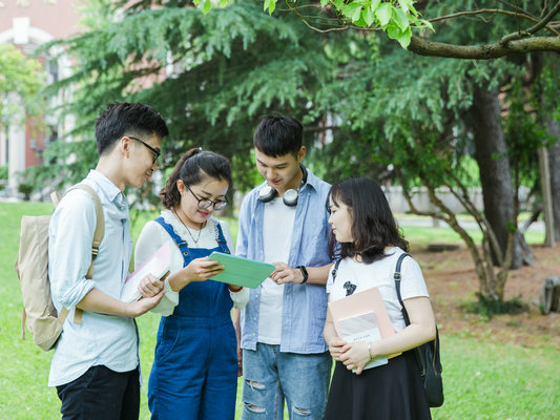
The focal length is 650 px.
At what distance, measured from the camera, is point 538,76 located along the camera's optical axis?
8.77 m

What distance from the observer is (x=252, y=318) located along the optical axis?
3071 mm

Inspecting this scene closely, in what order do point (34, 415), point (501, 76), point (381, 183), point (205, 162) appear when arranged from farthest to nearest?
point (381, 183) → point (501, 76) → point (34, 415) → point (205, 162)

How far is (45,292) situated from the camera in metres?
2.42

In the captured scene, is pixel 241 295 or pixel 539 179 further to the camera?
pixel 539 179

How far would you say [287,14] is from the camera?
7.63m

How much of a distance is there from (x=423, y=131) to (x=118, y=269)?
6161mm

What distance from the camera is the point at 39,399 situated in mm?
5383

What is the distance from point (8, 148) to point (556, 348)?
3399cm

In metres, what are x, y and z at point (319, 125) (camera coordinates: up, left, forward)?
(1.22, -0.58, 9.34)

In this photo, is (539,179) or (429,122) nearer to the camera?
(429,122)

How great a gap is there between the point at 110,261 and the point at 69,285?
8.2 inches

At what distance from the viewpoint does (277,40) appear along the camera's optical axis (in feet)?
25.5

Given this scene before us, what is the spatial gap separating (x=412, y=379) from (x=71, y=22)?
33950mm

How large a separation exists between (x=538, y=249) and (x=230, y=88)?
27.6 ft

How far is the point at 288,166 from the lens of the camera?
121 inches

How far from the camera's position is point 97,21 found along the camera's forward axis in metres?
20.9

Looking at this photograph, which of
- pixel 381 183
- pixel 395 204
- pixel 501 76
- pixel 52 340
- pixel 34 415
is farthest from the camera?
pixel 395 204

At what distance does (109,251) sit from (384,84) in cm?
549

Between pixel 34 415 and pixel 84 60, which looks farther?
pixel 84 60

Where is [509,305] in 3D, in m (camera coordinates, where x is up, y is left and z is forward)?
(-1.29, -3.11, 8.77)

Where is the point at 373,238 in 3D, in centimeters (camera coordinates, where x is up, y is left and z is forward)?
(-12, -39, 269)

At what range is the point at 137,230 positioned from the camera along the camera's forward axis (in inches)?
629
